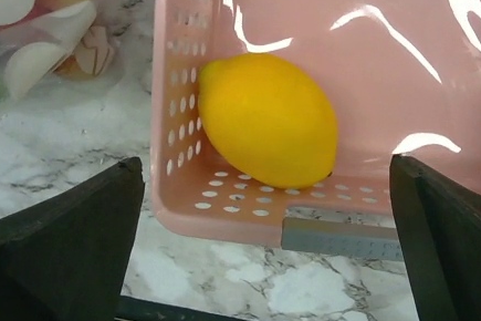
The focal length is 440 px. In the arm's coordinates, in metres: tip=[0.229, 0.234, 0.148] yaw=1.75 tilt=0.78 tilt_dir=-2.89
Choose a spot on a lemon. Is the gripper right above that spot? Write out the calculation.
Lemon: at (268, 117)
Where the gripper would land: (284, 138)
Error right in the image ≈ -0.008 m
Error up in the image ≈ 0.011 m
Image right, in the arm's axes = (cos(yaw), sin(yaw)) = (cos(1.75), sin(1.75)) = (-0.178, 0.984)
Image up, in the arm's axes = (-sin(yaw), cos(yaw)) = (-0.984, -0.178)
Move = error right * image right + error up * image up = -0.008 * (-0.178, 0.984) + 0.011 * (-0.984, -0.178) = (-0.009, -0.010) m
Target = tip + move = (0.229, 0.234) + (-0.009, -0.010) = (0.220, 0.224) m
Length of the move = sqrt((-0.009)^2 + (-0.010)^2) = 0.013 m
Lined up (within 0.02 m)? 0.013 < 0.02, so yes
